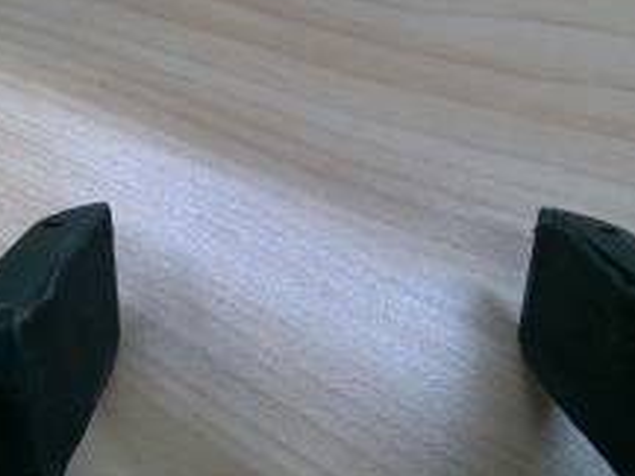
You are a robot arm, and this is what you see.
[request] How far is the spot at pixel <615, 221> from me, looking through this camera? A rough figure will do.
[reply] About 5 in.
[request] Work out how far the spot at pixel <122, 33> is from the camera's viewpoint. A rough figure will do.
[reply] 5 in from the camera.
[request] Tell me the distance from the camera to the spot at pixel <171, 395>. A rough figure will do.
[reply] Close to 4 in.
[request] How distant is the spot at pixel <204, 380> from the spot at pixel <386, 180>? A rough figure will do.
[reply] Close to 2 in.
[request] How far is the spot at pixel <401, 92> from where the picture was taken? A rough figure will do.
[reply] I'd estimate 5 in.
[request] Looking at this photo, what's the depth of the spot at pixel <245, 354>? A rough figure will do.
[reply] I'd estimate 4 in.
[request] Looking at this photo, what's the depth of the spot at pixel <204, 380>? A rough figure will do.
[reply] Approximately 4 in.
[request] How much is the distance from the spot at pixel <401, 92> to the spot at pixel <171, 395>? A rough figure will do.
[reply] approx 3 in
